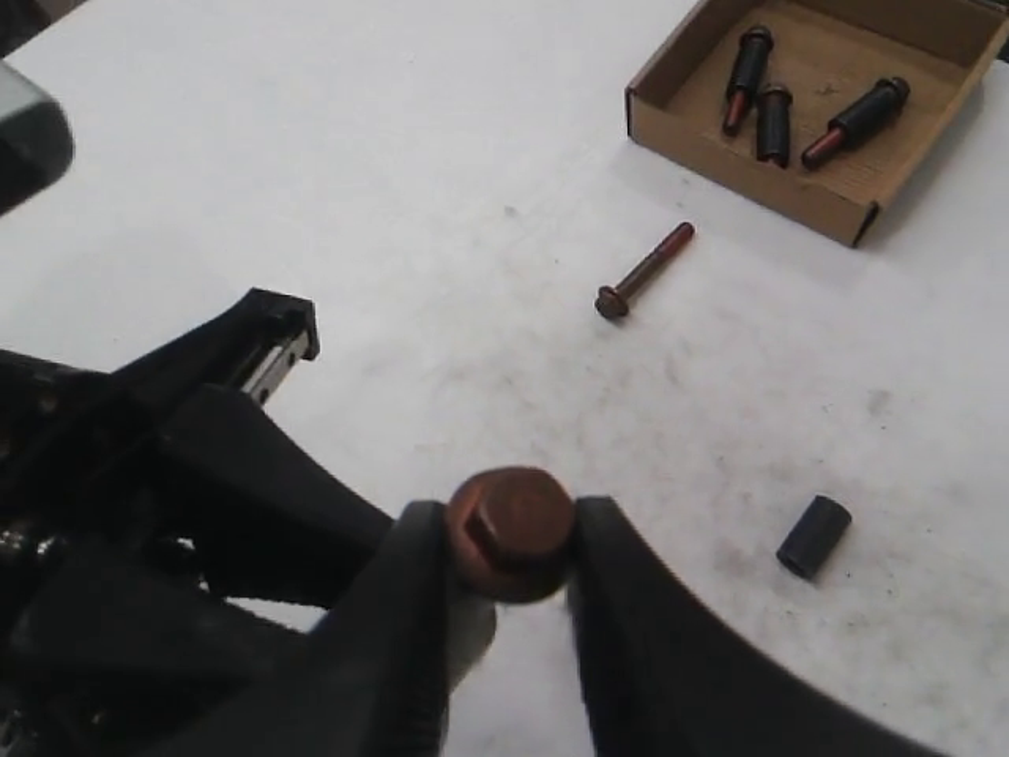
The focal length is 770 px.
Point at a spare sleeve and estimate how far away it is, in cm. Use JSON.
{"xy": [814, 536], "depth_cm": 34.4}
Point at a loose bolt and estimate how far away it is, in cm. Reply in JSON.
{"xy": [644, 268], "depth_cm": 41.9}
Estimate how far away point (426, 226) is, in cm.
46.4
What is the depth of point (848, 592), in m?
0.345
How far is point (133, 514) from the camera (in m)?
0.169
